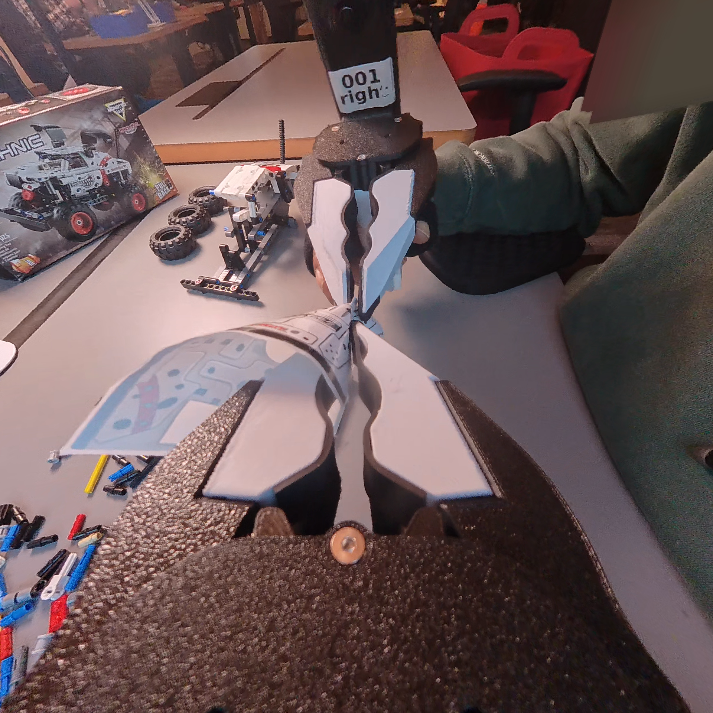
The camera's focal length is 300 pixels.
Query: How far is the white sticker sheet located at <216, 370> from where the picture was taken?
Result: Its depth is about 4.3 inches.
Query: Give the 3D distance separating pixel <303, 89> and the white sticker sheet located at <216, 370>.
Result: Best guess: 37.7 inches.
Query: What depth would a depth sensor at the camera report for pixel <303, 89>?
Result: I'd say 30.2 inches.
Query: How do pixel <392, 127> and pixel <455, 259> compare, which is closer to the camera?
Result: Going with pixel <392, 127>.
Query: Which has the lower depth value, pixel <256, 306> or pixel <85, 707>?
Result: Pixel <85, 707>, I think.
Query: What's the camera's distance to pixel <158, 164>?
Result: About 18.8 inches.
Query: Please determine how far apart pixel <158, 164> and pixel <85, 707> are.
Result: I'd say 24.8 inches.
Query: Could you estimate how far pixel <225, 146> is from the camera?
Result: Depth: 22.4 inches.
